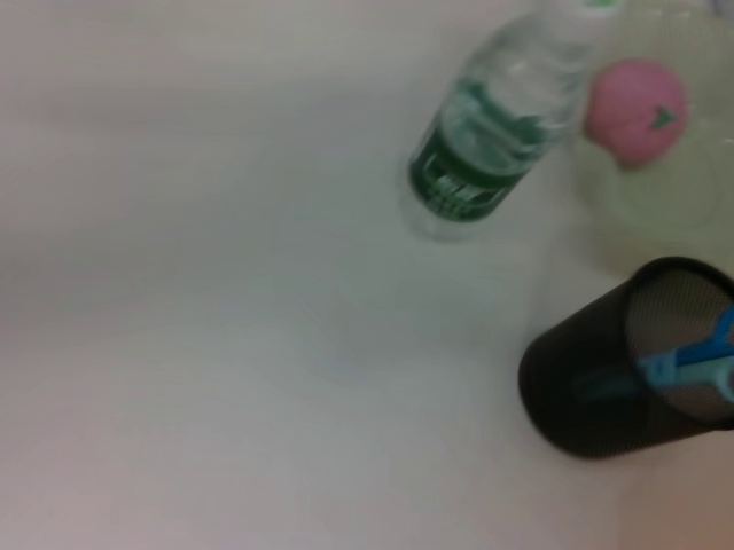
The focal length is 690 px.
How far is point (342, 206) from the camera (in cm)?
41.6
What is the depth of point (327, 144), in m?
0.433
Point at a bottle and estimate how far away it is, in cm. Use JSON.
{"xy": [482, 149], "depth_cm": 34.6}
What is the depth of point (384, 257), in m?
0.410
